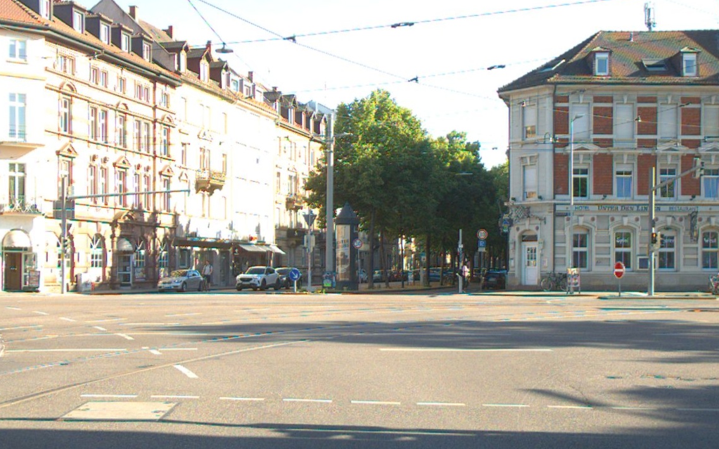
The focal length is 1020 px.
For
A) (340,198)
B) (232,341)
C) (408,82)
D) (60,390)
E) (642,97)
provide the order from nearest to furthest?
(60,390) → (232,341) → (408,82) → (642,97) → (340,198)

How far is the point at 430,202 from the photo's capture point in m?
75.8

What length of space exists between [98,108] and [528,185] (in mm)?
27528

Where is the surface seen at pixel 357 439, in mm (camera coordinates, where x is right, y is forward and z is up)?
(-15, 8527, -1720)

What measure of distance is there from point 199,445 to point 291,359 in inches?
264

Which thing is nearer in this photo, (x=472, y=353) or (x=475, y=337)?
(x=472, y=353)

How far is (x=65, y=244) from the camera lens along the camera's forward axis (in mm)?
57176

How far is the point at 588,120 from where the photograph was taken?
58542 mm

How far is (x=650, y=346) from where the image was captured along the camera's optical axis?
17696mm

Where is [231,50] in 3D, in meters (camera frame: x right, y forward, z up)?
(-4.23, 33.82, 5.44)

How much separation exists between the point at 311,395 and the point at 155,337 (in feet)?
26.4

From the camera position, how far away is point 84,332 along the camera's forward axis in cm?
1983

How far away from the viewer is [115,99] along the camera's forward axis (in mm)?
67821

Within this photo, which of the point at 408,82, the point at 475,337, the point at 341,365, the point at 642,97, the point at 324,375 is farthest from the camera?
the point at 642,97

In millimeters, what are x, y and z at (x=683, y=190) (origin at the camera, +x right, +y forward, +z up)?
(18402, 58543, 1852)

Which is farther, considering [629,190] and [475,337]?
[629,190]

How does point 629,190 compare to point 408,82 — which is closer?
point 408,82

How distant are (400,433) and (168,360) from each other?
6.44 metres

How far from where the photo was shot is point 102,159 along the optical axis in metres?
65.9

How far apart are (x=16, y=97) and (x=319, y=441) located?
176ft

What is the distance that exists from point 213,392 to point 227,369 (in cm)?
229

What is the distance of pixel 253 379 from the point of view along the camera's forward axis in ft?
40.6

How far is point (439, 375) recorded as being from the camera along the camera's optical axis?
43.0ft
